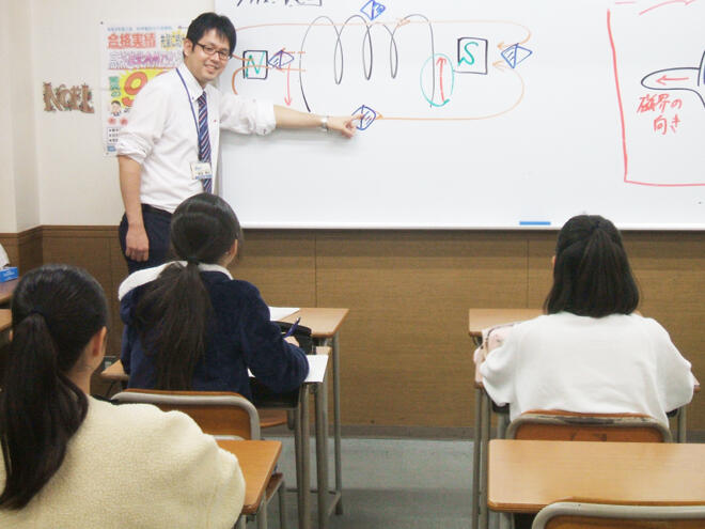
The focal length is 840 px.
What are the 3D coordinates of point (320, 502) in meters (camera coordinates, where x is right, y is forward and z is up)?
(-0.11, 2.84, -0.81)

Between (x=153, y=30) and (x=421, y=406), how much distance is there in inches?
85.2

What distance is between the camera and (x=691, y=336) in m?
3.84

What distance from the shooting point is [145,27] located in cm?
387

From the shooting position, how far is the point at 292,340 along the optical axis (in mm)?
2643

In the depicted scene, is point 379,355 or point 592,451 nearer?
point 592,451

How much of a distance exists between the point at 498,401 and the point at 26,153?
2717 millimetres

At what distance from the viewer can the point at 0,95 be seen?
3797mm

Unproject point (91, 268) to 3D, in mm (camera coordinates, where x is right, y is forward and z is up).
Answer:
(-1266, 4055, -21)

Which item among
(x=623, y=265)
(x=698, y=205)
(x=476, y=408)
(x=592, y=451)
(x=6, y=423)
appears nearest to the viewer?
(x=6, y=423)

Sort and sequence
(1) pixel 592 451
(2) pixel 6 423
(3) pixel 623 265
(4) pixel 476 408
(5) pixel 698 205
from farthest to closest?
(5) pixel 698 205
(4) pixel 476 408
(3) pixel 623 265
(1) pixel 592 451
(2) pixel 6 423

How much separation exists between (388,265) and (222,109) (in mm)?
1036

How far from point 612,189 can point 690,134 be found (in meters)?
0.41

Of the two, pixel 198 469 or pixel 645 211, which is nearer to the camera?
pixel 198 469

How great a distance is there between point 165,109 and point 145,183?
0.32m

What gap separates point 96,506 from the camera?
4.20ft

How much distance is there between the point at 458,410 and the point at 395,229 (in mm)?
923

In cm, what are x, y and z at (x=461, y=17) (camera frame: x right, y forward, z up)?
(48, 366, 108)

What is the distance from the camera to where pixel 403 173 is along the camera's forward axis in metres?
3.79

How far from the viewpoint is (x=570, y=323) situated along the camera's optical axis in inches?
83.5

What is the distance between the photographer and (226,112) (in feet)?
12.3

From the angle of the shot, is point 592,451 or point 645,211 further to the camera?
point 645,211

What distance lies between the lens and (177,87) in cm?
355
